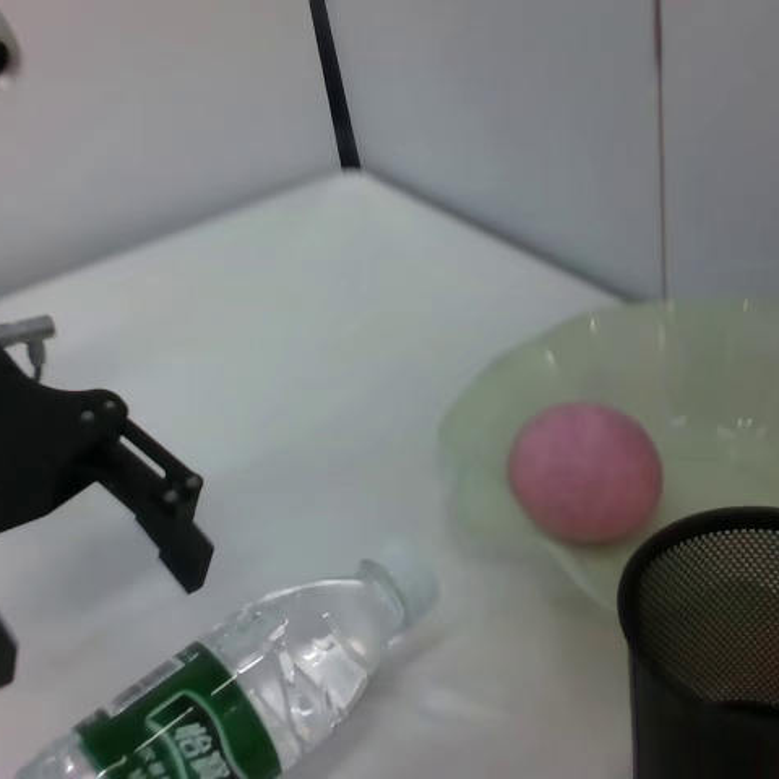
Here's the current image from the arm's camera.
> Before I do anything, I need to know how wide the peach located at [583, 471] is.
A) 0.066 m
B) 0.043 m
A
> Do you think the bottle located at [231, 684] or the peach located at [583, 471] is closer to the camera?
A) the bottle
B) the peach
A
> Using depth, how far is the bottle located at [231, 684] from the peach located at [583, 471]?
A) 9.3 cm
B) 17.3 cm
B
